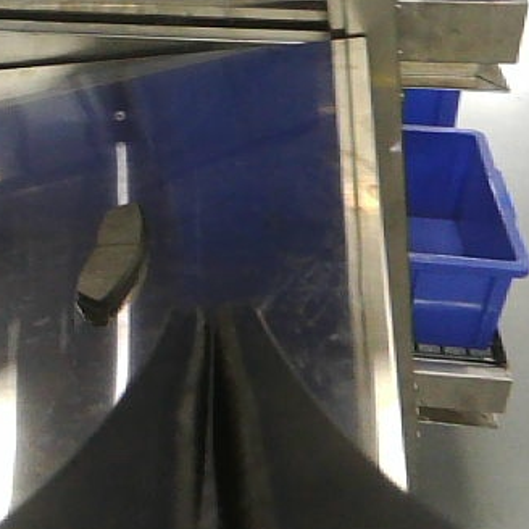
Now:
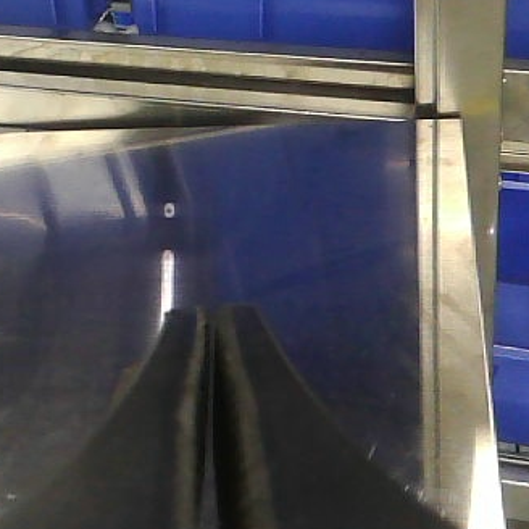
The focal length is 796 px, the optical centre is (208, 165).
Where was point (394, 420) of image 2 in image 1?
[307, 229]
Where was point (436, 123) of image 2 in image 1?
[346, 41]
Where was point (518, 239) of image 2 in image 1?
[438, 177]
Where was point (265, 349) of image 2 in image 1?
on the gripper
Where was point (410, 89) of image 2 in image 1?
[326, 20]
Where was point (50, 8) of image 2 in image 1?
out of view
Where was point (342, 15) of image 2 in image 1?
out of view
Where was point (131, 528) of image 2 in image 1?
on the gripper
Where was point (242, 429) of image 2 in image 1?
on the gripper
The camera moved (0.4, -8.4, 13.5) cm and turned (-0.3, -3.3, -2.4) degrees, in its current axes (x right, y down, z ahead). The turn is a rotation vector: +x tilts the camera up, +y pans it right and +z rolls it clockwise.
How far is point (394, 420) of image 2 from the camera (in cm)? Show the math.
Match in image 1: (307, 229)
Lens distortion: small
With the camera's turn undone = (307, 229) rotated by (0.3, 3.3, 2.4) degrees = (351, 230)
Shift in y = 230 − 420 = -190 px
Pixels from centre = 230 − 165 = 65 px
Depth = (focal length × move down − pixels from centre × move ahead) / shift = (796 × (-8.4) − 65 × 13.5) / (-190) = (-6686.4 − 877.5) / (-190) = -7563.9 / (-190) = 39.8 cm
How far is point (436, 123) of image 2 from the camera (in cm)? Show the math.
Match in image 1: (346, 41)
Lens distortion: small
With the camera's turn undone = (346, 41) rotated by (0.3, 3.3, 2.4) degrees = (399, 42)
Shift in y = 42 − 123 = -81 px
Pixels from centre = 42 − 165 = -123 px
Depth = (focal length × move down − pixels from centre × move ahead) / shift = (796 × (-8.4) − (-123) × 13.5) / (-81) = (-6686.4 − (-1660.5)) / (-81) = -5025.9 / (-81) = 62.0 cm
